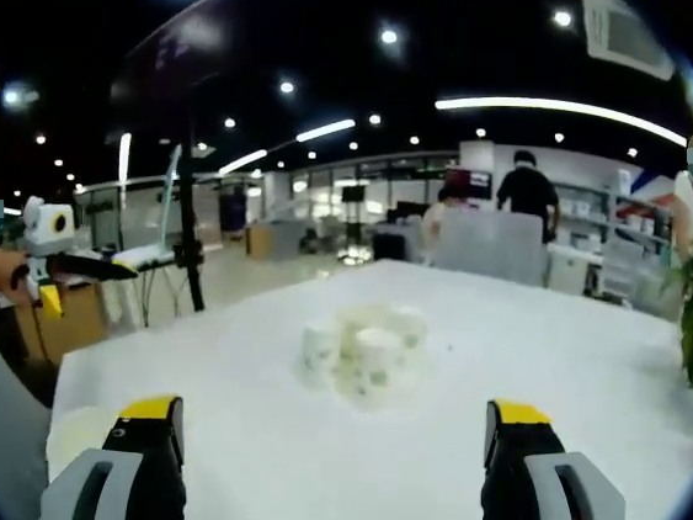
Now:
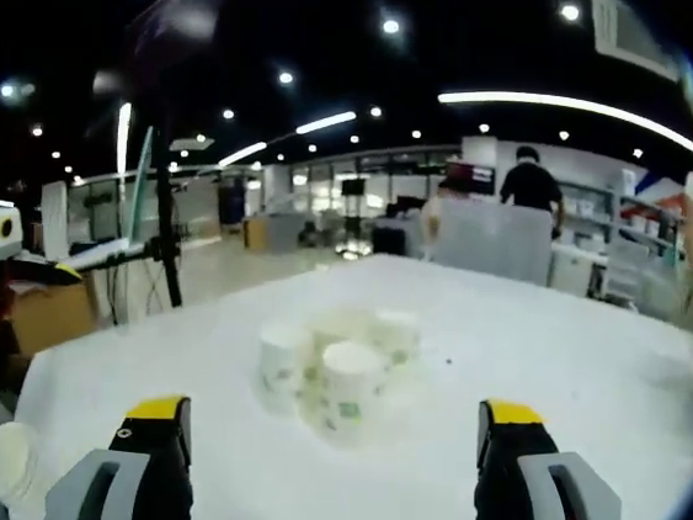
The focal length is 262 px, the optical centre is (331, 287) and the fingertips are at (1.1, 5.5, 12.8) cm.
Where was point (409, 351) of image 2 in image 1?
[416, 350]
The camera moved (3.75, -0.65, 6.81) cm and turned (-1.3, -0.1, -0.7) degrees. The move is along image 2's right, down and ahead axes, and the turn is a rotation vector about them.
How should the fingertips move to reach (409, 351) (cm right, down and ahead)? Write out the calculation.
Same point in image 1: (416, 350)
Lens distortion: small
Corrected for the turn = (416, 350) rotated by (1.3, 0.1, 0.7) degrees = (415, 345)
Disparity in x = 415 - 409 = 6 px, too small to triangulate
Depth ≈ 27.3 cm
Right of the camera ≈ 8.6 cm
Down from the camera ≈ 7.1 cm
Offset = (right, down, depth) - fingertips = (8.6, 7.1, 27.3) - (1.1, 5.5, 12.8) = (7.5, 1.6, 14.5) cm
Would the fingertips close on that exact spot? no
